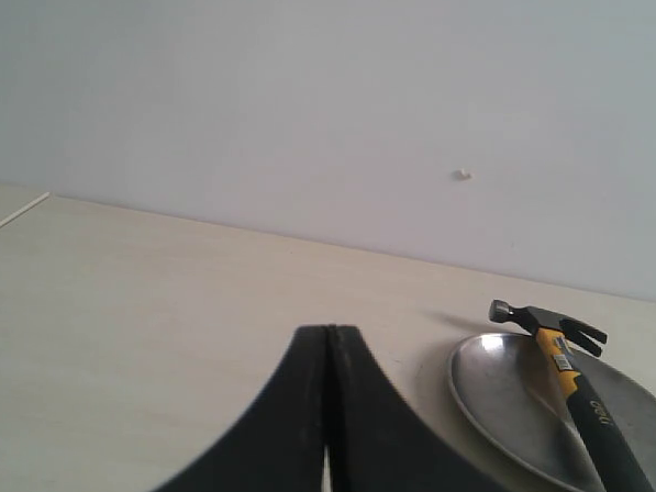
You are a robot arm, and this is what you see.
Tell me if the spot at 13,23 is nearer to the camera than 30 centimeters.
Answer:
Nope.
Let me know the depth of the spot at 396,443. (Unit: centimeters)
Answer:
7.5 centimeters.
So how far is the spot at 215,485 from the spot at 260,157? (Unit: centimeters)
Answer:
61.9 centimeters.
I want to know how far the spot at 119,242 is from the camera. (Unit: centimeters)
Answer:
62.1 centimeters.
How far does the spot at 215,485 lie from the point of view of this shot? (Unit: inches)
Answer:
2.5 inches.
